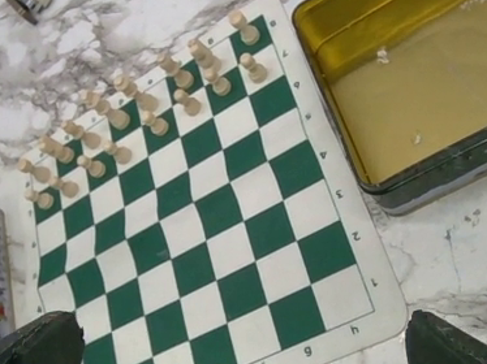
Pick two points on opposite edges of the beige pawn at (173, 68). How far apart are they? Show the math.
Physical size ~ 4.1 cm
Edge pixels: (160, 55), (190, 86)
Size in pixels = sqrt((190 - 160)**2 + (86 - 55)**2) = 43 px
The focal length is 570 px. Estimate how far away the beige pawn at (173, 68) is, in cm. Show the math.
Distance from the camera = focal length * physical size / size in pixels = 570 * 4.1 / 43 = 54.3 cm
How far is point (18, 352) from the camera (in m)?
0.111
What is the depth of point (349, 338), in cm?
39.0
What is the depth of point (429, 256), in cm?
38.1
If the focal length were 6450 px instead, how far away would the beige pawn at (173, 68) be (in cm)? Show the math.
Distance from the camera = focal length * physical size / size in pixels = 6450 * 4.1 / 43 = 615.0 cm
